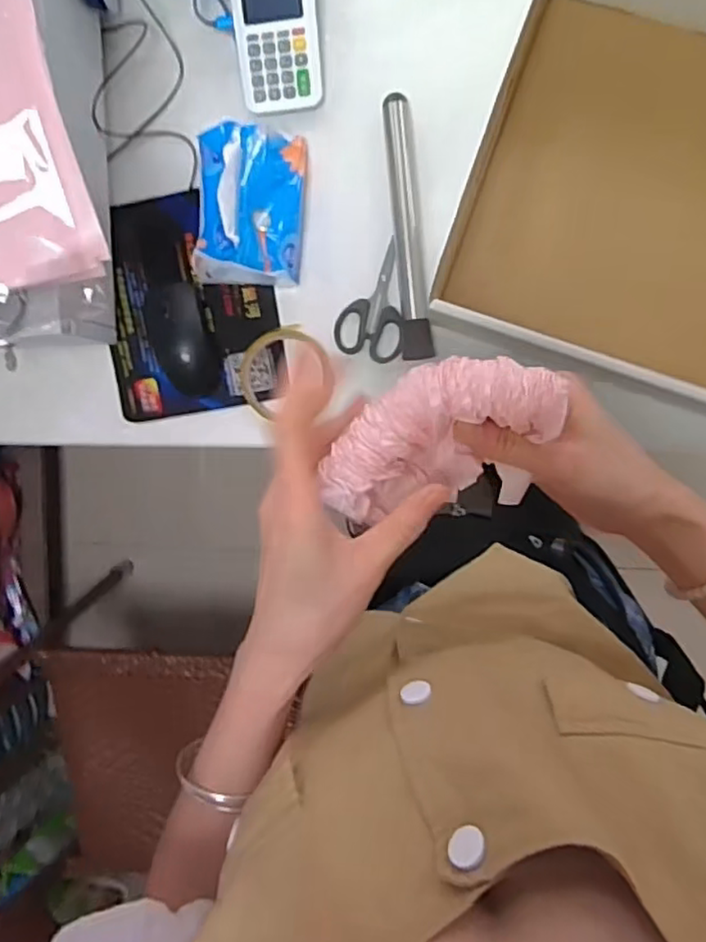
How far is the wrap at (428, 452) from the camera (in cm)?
34.4
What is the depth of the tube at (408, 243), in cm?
61.1
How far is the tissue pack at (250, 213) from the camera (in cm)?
58.7
